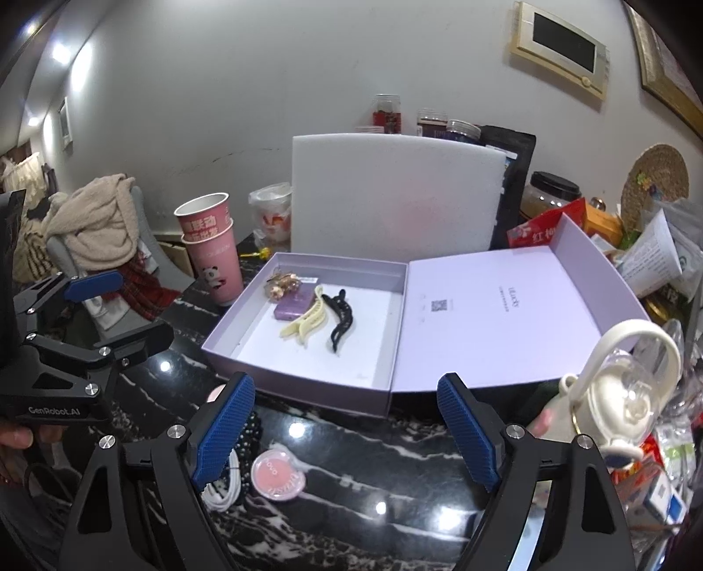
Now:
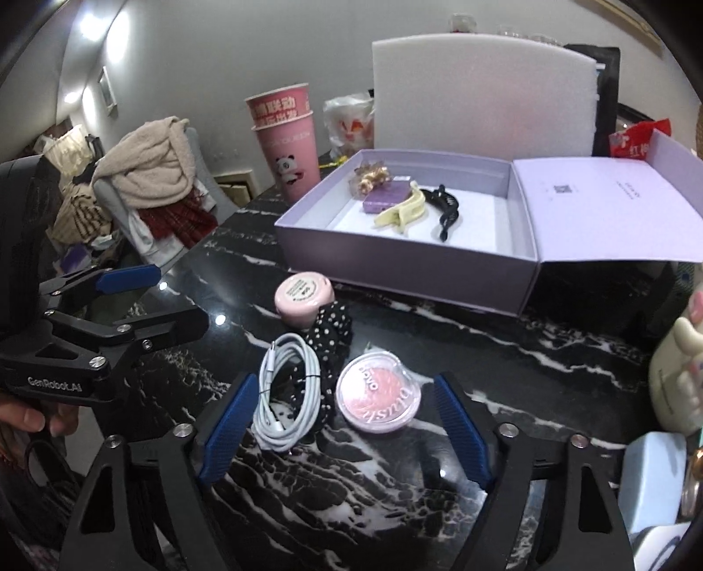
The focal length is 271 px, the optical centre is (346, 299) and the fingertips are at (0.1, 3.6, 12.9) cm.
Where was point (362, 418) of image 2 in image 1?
[268, 492]
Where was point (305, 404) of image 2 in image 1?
[231, 484]
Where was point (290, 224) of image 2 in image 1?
[211, 348]
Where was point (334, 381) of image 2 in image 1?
[249, 467]
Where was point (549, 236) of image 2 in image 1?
[406, 366]
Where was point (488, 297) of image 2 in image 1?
[360, 406]
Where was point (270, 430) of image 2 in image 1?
[214, 499]
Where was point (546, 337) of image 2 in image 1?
[408, 433]
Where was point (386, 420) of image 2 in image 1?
[283, 493]
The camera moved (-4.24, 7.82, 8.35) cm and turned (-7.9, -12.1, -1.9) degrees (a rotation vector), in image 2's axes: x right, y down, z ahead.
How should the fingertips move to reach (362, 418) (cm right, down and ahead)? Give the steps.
Match in image 1: (268, 492)
Lens distortion: too large to triangulate
Depth by eye ~ 15.2 cm
Right of the camera ~ 0.9 cm
Down from the camera ~ 7.2 cm
From the fingertips = (right, down, depth) - fingertips = (0.9, 7.2, 15.2) - (0.1, 3.6, 12.9) = (0.8, 3.6, 2.3) cm
Between the fingers? no
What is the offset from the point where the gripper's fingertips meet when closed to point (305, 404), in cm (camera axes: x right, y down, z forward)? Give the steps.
Match in image 1: (231, 484)
Lens distortion: too large to triangulate
Depth by eye ~ 14.4 cm
Right of the camera ~ -2.4 cm
Down from the camera ~ 5.9 cm
From the fingertips = (right, down, depth) - fingertips = (-2.4, 5.9, 14.4) - (0.1, 3.6, 12.9) = (-2.5, 2.3, 1.5) cm
Between the fingers? no
